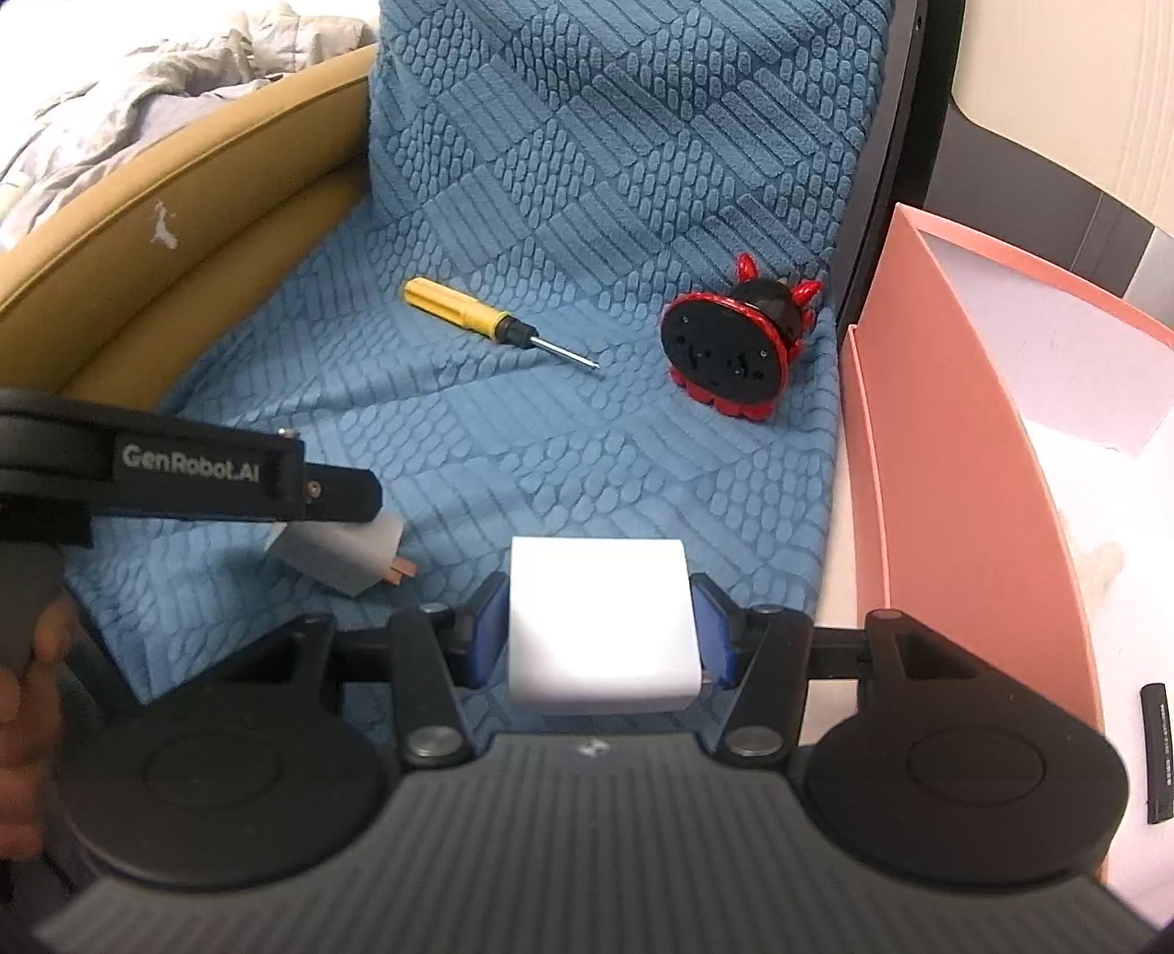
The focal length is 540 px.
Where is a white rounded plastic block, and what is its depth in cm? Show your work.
Location: (601, 614)
Edges: (509, 626), (694, 626)
Size in pixels = 694 - 509 = 185 px
Real size: about 4.2 cm
Distance = focal length * real size / size in pixels = 540 * 4.2 / 185 = 12.3 cm
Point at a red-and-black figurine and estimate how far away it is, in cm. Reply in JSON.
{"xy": [731, 349], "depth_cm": 26.5}
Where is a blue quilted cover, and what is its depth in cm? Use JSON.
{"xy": [577, 164], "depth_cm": 28.7}
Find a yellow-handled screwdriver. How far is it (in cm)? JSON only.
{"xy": [454, 306], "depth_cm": 31.6}
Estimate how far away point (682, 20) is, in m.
0.212
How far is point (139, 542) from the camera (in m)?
0.218
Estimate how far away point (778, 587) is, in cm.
22.9
